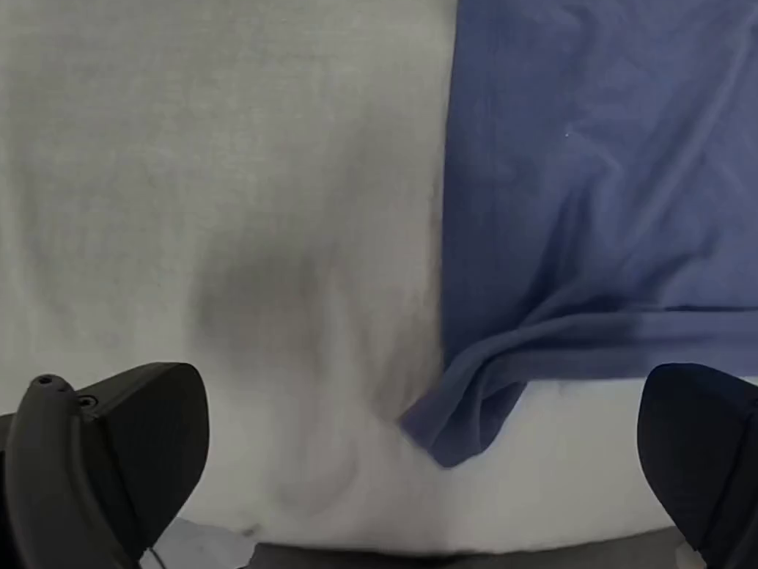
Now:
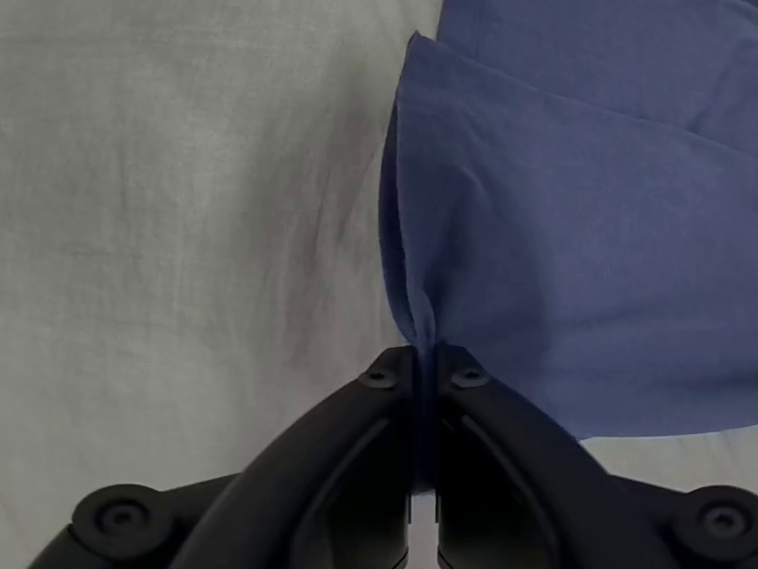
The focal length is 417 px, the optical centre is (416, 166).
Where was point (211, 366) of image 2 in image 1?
[292, 86]
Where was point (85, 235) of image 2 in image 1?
[192, 19]
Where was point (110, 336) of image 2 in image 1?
[205, 78]
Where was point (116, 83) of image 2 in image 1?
out of view
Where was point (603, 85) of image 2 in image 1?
out of view
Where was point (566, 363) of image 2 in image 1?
[575, 91]
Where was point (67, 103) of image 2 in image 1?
out of view
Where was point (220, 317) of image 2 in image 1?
[303, 52]
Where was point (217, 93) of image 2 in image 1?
out of view
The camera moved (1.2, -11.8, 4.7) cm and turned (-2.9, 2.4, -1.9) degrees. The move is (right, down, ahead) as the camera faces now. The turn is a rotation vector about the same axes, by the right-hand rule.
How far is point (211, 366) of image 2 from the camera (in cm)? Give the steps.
Match in image 1: (292, 86)
Lens distortion: too large to triangulate
Depth by eye ≈ 12.6 cm
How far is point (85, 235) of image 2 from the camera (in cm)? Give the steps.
Match in image 1: (192, 19)
Lens distortion: too large to triangulate
Depth by eye ≈ 13.4 cm
